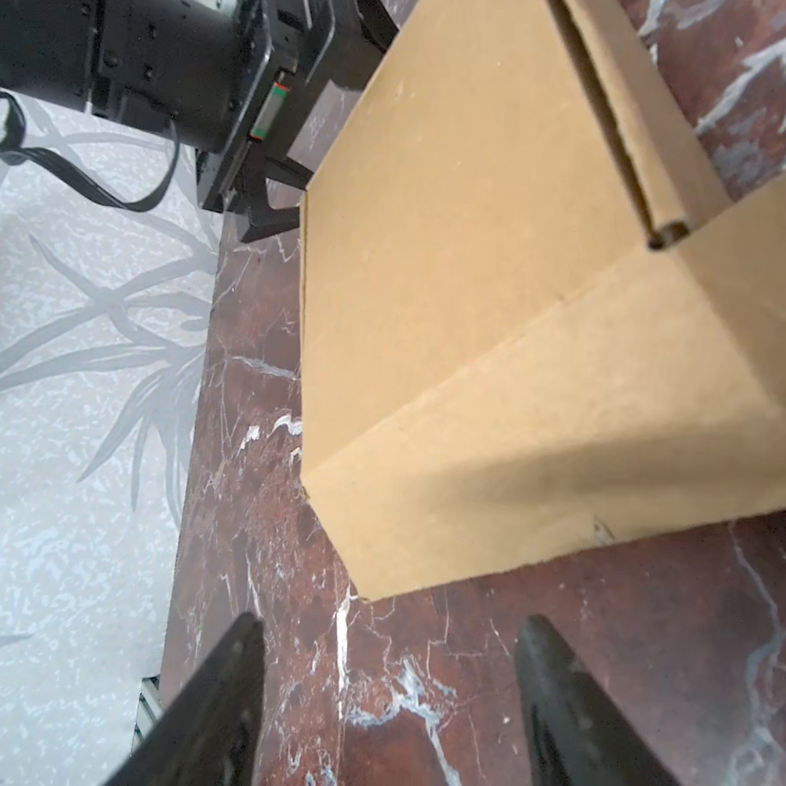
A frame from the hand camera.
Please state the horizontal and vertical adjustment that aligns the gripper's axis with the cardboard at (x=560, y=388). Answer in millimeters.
41 millimeters to the right / 34 millimeters up

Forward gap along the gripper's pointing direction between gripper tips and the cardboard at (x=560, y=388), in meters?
approx. 0.031 meters

